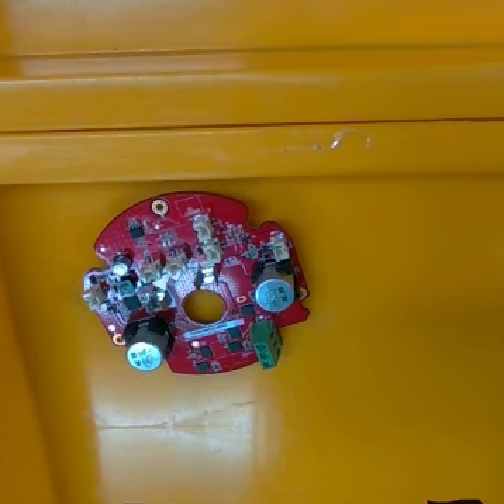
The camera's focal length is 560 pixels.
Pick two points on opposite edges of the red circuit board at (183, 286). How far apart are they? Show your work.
Real size ~ 9.3 cm
Opposite edges: (97, 315), (295, 249)
Size in the image = sqrt((295 - 97)**2 + (315 - 249)**2) = 209 px
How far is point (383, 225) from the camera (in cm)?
23.6
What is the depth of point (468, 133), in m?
0.16
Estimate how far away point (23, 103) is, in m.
0.16
